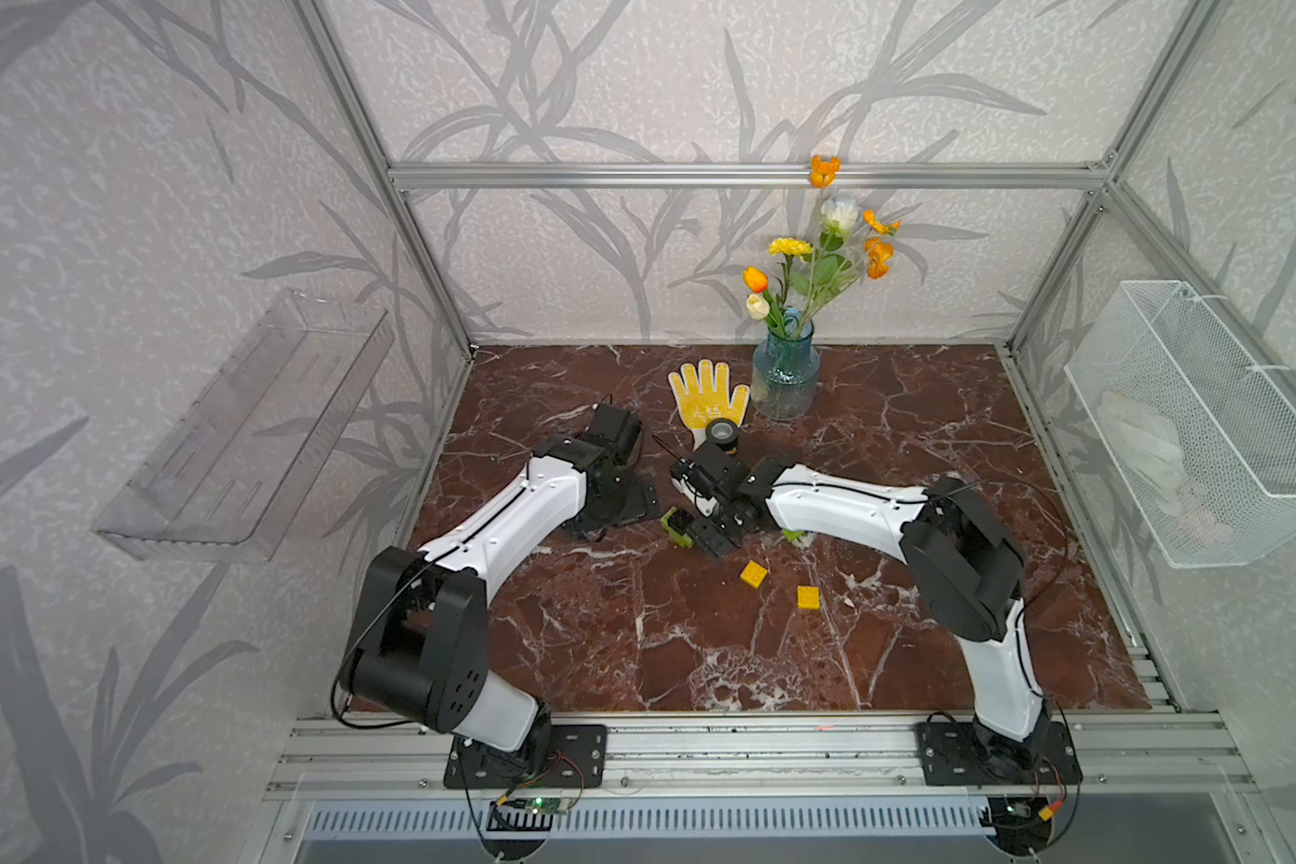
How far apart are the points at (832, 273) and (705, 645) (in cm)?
61.1
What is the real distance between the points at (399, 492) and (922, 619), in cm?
90.7
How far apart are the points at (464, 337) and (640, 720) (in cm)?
83.6
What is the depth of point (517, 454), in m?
1.062
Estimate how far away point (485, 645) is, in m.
0.473
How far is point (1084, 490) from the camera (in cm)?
106.2
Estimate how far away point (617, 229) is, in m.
1.064
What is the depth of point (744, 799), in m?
0.732
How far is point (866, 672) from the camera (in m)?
0.822
